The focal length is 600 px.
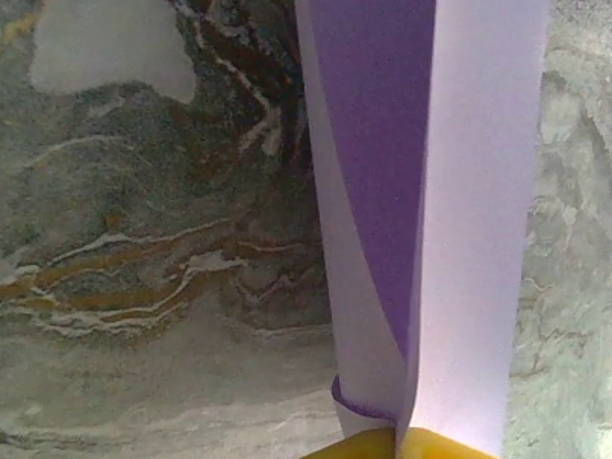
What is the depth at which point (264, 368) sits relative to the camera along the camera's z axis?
116 millimetres

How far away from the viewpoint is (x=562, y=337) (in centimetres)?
23.1

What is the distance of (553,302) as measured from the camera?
0.212m

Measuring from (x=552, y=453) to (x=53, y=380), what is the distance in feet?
0.845

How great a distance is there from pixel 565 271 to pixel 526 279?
0.108 feet

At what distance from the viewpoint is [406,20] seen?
8.1cm

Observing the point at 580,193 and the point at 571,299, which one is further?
the point at 571,299

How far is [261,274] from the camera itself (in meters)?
0.107

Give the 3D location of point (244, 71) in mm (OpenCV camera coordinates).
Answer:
(-9, -24, 92)

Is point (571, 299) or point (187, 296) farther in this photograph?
point (571, 299)

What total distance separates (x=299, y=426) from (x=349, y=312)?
0.046 m

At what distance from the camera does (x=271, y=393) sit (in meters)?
0.119

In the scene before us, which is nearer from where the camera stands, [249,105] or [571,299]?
[249,105]

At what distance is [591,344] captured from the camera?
26.2 cm

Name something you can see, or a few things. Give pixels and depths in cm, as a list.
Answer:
- bench [73, 329]: 8.7 cm

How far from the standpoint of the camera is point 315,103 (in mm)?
86

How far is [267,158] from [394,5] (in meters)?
0.032

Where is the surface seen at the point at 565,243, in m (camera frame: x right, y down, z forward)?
(0.092, 0.005, 0.201)
